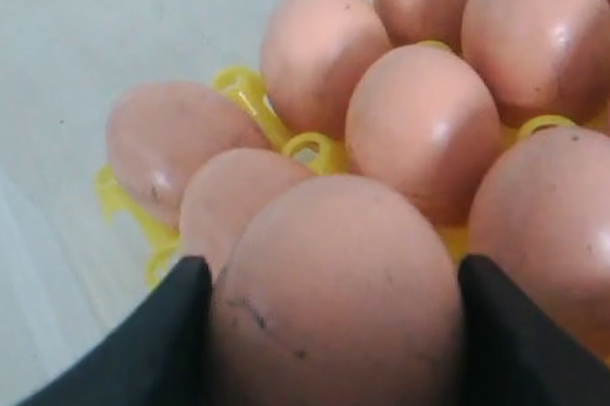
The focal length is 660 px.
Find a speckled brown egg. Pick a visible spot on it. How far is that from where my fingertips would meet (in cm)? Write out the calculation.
Where the fingertips would meet: at (335, 302), depth ≈ 12.0 cm
Speckled brown egg: at (334, 345), depth ≈ 8.7 cm
Ahead = object depth − fingertip depth = 8.7 − 12.0 = -3.3 cm
Right of the fingertips ≈ 0.0 cm
Down from the fingertips ≈ -0.3 cm
Distance = √(ahead² + right² + down²) = √((-3.3)² + 0.0² + (-0.3)²) = 3.3 cm
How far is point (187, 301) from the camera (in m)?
0.100
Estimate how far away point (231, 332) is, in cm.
9.3
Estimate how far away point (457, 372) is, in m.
0.098
